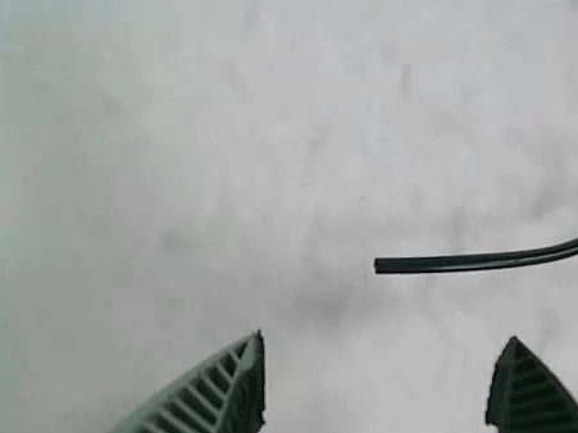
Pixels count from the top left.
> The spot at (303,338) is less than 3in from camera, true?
no
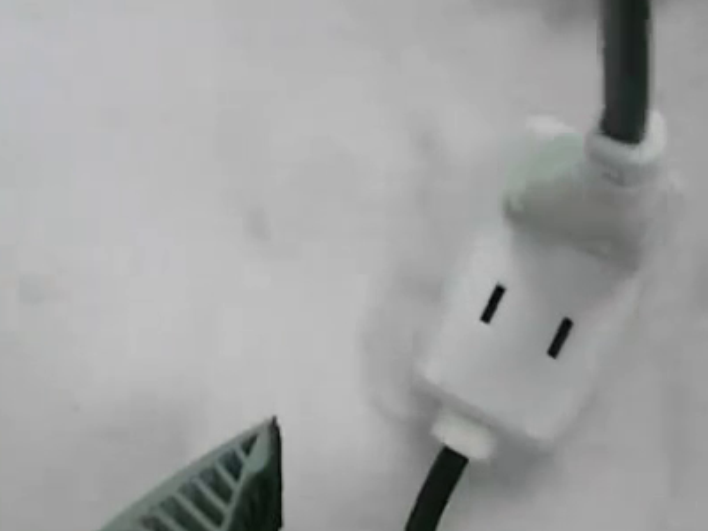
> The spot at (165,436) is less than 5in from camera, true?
no
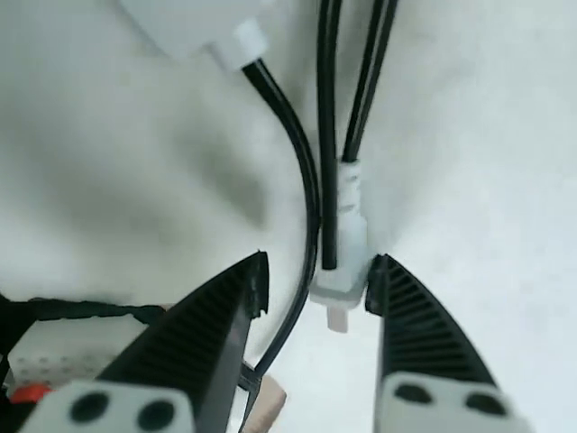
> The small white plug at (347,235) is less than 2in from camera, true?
no
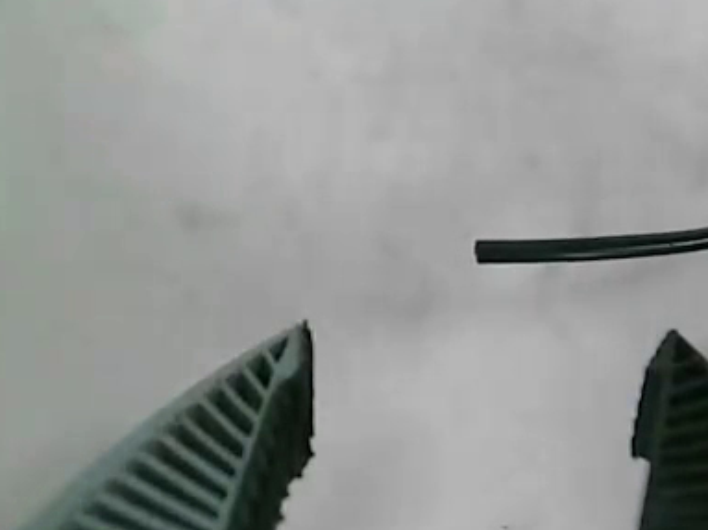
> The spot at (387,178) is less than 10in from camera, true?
yes
